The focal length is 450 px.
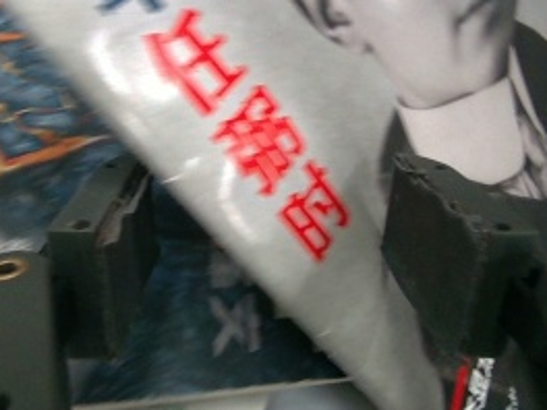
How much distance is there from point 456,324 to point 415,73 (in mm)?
59

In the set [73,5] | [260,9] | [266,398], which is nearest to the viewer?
[73,5]

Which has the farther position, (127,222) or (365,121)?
(365,121)

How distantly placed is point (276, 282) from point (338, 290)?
1.4 cm

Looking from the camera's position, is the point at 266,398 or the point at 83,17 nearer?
the point at 83,17

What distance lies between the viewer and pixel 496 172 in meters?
0.12

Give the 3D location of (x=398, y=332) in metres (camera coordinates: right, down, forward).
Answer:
(0.026, 0.027, 0.098)

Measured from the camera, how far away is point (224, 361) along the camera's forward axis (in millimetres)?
99

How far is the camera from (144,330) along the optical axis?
0.10 meters

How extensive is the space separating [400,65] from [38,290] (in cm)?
8.7

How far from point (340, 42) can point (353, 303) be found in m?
0.05

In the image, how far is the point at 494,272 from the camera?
0.07 meters

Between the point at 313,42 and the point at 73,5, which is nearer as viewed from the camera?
the point at 73,5

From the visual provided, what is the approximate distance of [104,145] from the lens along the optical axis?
0.12 meters

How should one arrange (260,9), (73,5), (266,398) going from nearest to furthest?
(73,5) < (260,9) < (266,398)

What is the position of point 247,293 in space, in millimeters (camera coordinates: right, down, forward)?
(-6, 21, 108)

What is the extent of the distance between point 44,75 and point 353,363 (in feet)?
0.38

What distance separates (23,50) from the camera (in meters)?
0.13

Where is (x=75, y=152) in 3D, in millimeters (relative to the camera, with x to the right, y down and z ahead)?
(-53, -14, 116)

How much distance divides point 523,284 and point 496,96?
0.07 m

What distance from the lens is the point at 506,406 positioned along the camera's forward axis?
0.11 meters

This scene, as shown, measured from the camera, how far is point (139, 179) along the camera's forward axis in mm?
81

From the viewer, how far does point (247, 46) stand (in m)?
0.08
